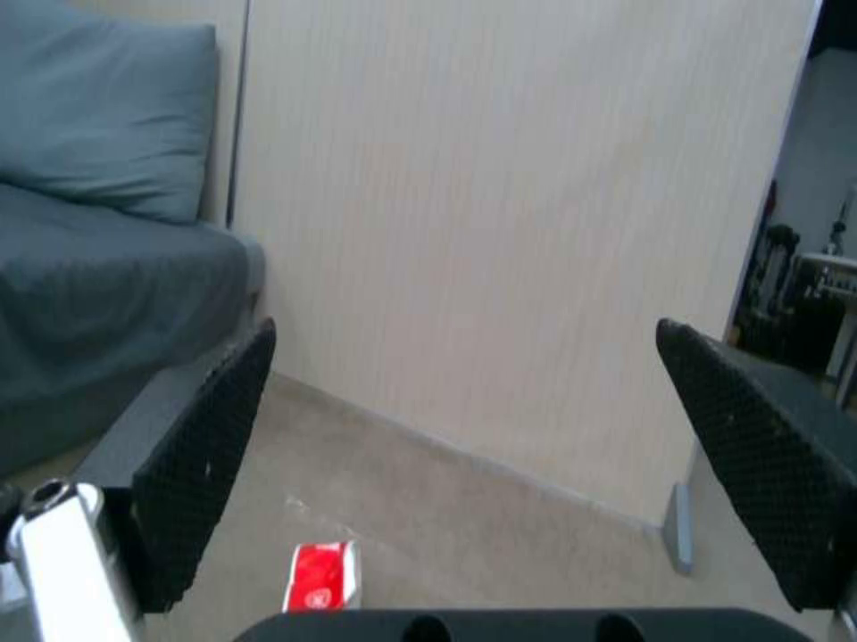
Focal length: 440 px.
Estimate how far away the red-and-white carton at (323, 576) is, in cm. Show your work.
Physical size ≈ 10.8 cm
Endpoints: (288, 578), (361, 574)
Size in pixels = √((361 − 288)² + (578 − 574)²) = 73 px
Distance = focal length × physical size / size in pixels = 440 × 10.8 / 73 = 65.1 cm
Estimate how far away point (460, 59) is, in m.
1.061
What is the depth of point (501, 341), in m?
1.147
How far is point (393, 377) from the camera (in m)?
1.239
